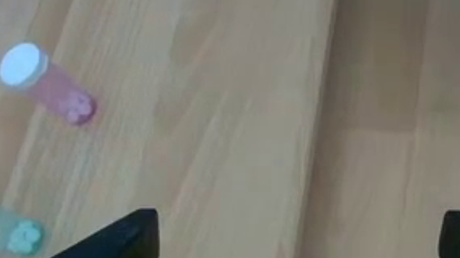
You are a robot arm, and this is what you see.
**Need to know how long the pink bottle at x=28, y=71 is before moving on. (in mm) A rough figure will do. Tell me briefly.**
About 66 mm.

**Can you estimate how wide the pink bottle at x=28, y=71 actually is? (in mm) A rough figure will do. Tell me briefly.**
Around 24 mm, I'd say.

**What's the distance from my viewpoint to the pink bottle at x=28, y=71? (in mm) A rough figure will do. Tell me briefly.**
Looks like 291 mm.

